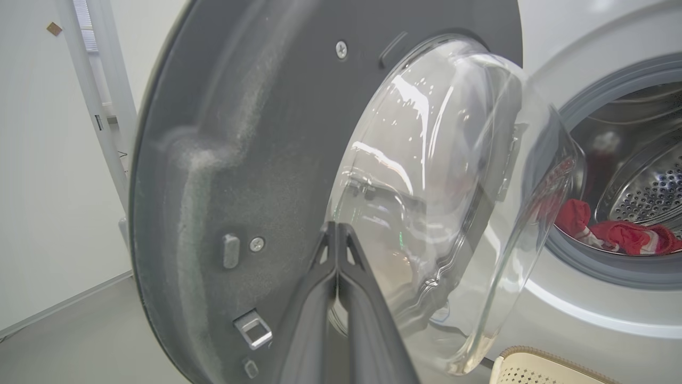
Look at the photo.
(1) Tell me the distance from the viewpoint to the spot at [627, 351]. (in inches)
Solution: 14.6
(2) Tell me the distance from the viewpoint to the spot at [630, 86]. (in inches)
Solution: 11.8
(3) Tell me the distance from the viewpoint to the spot at [562, 273]. (in inches)
Solution: 16.1
(4) Tell me the distance from the viewpoint to the spot at [545, 44]. (in inches)
Solution: 12.6
(5) Tell me the distance from the viewpoint to the spot at [595, 96]. (in inches)
Solution: 12.7
(6) Tell me the distance from the viewpoint to the spot at [513, 326]. (in inches)
Solution: 18.5
(7) i need the depth for the spot at [578, 48]
(in inches)
Solution: 12.2
